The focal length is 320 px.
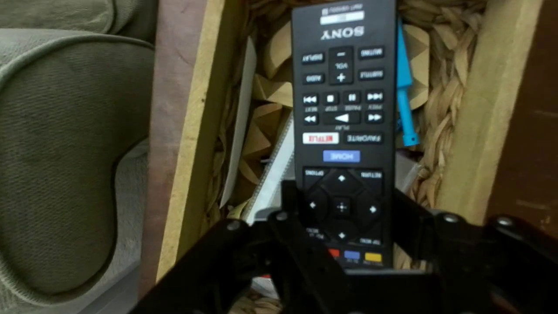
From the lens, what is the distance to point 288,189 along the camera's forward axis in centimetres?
15.5

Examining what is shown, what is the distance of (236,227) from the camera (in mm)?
117

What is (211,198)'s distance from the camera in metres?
0.245

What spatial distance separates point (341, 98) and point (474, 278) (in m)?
0.086

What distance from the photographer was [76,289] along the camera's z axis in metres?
0.294

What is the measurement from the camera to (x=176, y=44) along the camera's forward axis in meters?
0.310

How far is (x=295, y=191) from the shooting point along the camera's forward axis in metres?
0.152

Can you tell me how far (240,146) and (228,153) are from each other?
21 millimetres

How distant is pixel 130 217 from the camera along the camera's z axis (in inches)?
15.16

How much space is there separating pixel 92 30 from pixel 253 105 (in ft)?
1.103

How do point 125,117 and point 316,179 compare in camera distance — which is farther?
point 125,117

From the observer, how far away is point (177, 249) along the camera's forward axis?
0.202 m

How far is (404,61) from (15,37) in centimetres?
34.9

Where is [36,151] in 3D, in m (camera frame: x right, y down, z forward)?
(-0.197, -0.006, 0.258)

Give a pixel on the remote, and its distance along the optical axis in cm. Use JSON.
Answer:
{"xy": [342, 127], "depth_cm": 14.3}

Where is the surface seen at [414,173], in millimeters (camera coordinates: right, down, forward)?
(109, 12, 260)

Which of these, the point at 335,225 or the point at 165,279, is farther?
the point at 335,225

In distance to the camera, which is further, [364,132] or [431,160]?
[431,160]
